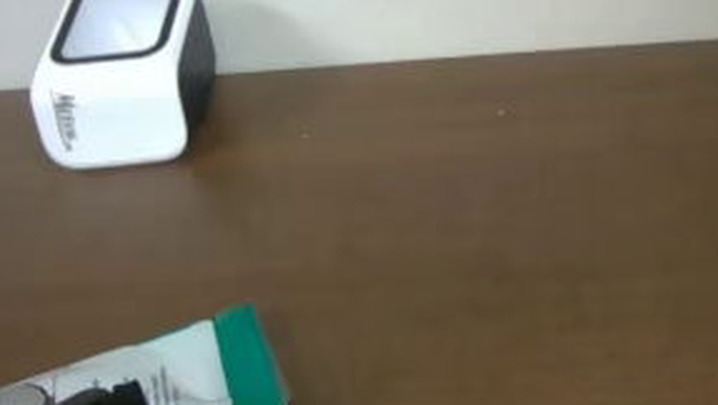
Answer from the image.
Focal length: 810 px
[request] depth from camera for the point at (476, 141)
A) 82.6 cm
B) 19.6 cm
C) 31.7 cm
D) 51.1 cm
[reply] D
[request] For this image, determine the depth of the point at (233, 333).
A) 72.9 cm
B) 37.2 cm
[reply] B
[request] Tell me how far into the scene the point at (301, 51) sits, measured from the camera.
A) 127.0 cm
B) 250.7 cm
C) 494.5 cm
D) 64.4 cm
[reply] D
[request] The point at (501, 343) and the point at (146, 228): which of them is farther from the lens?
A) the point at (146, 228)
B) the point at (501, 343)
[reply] A
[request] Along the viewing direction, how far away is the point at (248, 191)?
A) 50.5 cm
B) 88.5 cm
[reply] A
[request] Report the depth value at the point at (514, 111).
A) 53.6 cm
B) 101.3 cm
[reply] A
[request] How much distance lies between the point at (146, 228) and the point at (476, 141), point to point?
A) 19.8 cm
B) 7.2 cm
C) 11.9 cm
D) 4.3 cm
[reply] A
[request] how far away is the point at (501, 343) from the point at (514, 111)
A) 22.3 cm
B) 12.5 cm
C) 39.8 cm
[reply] A
